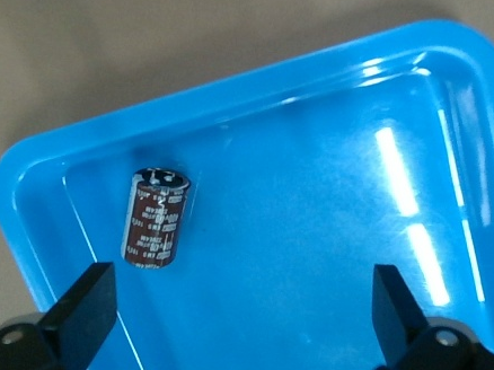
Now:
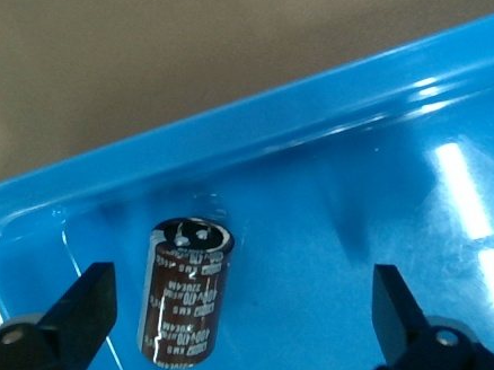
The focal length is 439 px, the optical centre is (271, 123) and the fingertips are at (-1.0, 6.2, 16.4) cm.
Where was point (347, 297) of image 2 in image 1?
[268, 225]
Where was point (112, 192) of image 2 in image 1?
[103, 148]
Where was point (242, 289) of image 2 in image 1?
[196, 218]
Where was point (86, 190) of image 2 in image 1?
[86, 146]
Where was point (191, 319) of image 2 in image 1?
[160, 233]
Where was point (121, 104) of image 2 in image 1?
[110, 86]
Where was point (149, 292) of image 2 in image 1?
[131, 215]
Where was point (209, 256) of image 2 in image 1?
[173, 190]
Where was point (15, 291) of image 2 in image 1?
[31, 219]
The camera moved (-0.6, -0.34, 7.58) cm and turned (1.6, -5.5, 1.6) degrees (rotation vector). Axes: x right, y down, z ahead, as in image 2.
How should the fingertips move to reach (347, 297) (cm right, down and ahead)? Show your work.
Same point in image 1: (268, 225)
Lens distortion: small
With the camera's turn undone = (268, 225) rotated by (-1.6, 5.5, -1.6) degrees = (313, 238)
Shift in y = 238 - 297 = -59 px
Pixels from centre = 238 - 123 = 115 px
Depth = (focal length * move down - pixels from centre * move ahead) / shift = (439 * (-0.34) - 115 * 7.58) / (-59) = (-149.26 - 871.7) / (-59) = -1020.96 / (-59) = 17.3 cm
Right of the camera = (x - centre x) * depth / focal length = (347 - 271) * 17.3 / 439 = 3.0 cm
Down from the camera = (y - centre y) * depth / focal length = (297 - 123) * 17.3 / 439 = 6.9 cm
Offset = (right, down, depth) - fingertips = (3.0, 6.9, 17.3) - (-1.0, 6.2, 16.4) = (4.0, 0.7, 0.9) cm
Between the fingers? maybe
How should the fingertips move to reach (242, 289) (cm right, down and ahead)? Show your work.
Same point in image 1: (196, 218)
Lens distortion: small
With the camera's turn undone = (196, 218) rotated by (-1.6, 5.5, -1.6) degrees = (241, 231)
Shift in y = 231 - 289 = -58 px
Pixels from centre = 231 - 123 = 108 px
Depth = (focal length * move down - pixels from centre * move ahead) / shift = (439 * (-0.34) - 108 * 7.58) / (-58) = (-149.26 - 818.64) / (-58) = -967.9 / (-58) = 16.7 cm
Right of the camera = (x - centre x) * depth / focal length = (242 - 271) * 16.7 / 439 = -1.1 cm
Down from the camera = (y - centre y) * depth / focal length = (289 - 123) * 16.7 / 439 = 6.3 cm
Offset = (right, down, depth) - fingertips = (-1.1, 6.3, 16.7) - (-1.0, 6.2, 16.4) = (-0.1, 0.1, 0.3) cm
Between the fingers? yes
